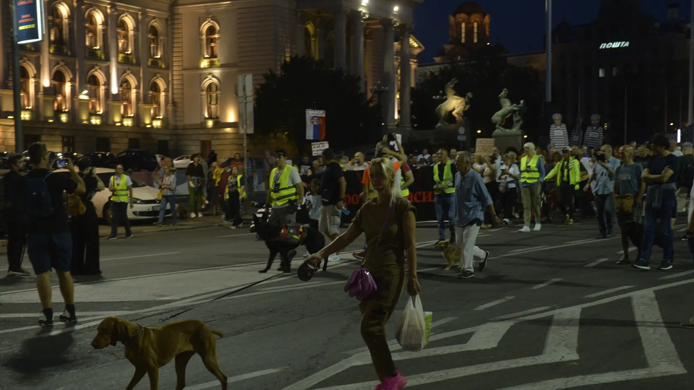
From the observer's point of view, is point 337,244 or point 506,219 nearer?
point 337,244

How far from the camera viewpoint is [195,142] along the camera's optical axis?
225 ft

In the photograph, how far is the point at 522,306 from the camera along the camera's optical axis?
34.2ft

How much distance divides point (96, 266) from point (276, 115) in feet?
155

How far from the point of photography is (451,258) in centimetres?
1354

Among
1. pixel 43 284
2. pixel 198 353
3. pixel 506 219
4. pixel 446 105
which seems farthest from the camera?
pixel 446 105

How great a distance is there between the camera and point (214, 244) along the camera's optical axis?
19.4 m

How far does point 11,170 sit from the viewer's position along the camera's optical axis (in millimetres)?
13598

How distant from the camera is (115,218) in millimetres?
21056

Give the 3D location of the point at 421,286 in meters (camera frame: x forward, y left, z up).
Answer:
(12.13, -0.97, -1.19)

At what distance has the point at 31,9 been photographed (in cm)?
2510

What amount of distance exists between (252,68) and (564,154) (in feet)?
152

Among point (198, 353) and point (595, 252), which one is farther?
point (595, 252)

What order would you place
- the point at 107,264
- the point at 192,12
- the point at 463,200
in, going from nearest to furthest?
the point at 463,200
the point at 107,264
the point at 192,12

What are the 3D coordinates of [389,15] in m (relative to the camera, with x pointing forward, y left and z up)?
(75.80, -3.44, 14.64)

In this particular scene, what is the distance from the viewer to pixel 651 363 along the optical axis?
7517 millimetres

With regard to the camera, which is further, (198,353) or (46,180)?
(46,180)

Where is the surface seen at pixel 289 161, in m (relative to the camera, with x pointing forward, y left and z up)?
(23.15, 1.43, 0.82)

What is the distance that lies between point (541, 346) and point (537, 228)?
508 inches

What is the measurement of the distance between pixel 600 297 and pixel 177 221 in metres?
17.9

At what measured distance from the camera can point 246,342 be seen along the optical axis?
8503 mm

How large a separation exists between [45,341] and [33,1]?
18491mm

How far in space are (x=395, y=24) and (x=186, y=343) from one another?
238 feet
